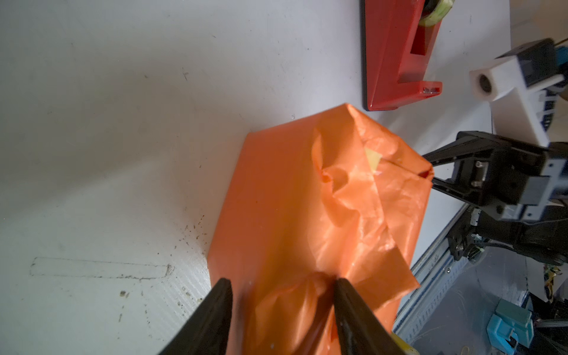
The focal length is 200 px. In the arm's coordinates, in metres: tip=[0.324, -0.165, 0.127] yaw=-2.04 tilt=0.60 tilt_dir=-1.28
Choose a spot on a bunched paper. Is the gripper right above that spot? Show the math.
Bunched paper: at (307, 215)
Going straight down, the gripper lands at: (281, 291)
Error right in the image ≈ 0.005 m
Error up in the image ≈ 0.036 m
Image right, in the arm's axes = (cos(yaw), sin(yaw)) = (cos(-2.04), sin(-2.04)) = (-0.452, -0.892)
Image up, in the arm's axes = (-sin(yaw), cos(yaw)) = (0.892, -0.452)
Move = error right × image right + error up × image up = 0.005 × (-0.452, -0.892) + 0.036 × (0.892, -0.452) = (0.030, -0.021) m
Target = tip + move = (0.324, -0.165) + (0.030, -0.021) = (0.354, -0.186) m
Length of the move = √(0.030² + (-0.021)²) = 0.037 m
Lined up (within 0.02 m)? 0.037 ≥ 0.02, so no
